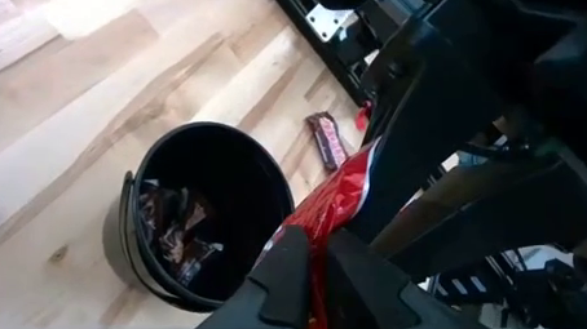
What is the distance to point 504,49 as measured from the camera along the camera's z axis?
0.111 meters

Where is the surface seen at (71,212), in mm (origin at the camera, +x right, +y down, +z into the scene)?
(-187, 40, 345)

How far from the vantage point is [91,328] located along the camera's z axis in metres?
0.329

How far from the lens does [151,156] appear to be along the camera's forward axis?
28.7cm

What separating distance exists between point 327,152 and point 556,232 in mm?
471

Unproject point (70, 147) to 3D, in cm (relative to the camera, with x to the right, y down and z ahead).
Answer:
(-19.6, -1.5, 35.9)

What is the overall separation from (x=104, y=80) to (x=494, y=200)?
1.250ft

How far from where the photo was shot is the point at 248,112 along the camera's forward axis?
51.2 cm

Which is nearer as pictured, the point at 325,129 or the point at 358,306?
the point at 358,306

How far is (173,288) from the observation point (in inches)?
10.77

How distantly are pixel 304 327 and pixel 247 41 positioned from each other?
1.708 feet

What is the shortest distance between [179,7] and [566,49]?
18.20 inches

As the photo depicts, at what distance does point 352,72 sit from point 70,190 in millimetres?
443

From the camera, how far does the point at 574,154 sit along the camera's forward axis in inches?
4.53

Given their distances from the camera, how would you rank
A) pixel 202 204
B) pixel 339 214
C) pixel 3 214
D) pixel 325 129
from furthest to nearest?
pixel 325 129, pixel 202 204, pixel 3 214, pixel 339 214

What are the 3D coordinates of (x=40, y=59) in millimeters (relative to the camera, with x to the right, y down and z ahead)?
(-225, -93, 364)

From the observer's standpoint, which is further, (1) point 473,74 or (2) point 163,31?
(2) point 163,31

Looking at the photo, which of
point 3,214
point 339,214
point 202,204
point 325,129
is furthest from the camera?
point 325,129

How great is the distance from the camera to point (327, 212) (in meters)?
0.103

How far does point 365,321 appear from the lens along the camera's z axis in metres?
0.067

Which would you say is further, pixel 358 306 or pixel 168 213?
pixel 168 213

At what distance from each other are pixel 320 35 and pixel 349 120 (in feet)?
0.440

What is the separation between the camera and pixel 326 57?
0.640 meters
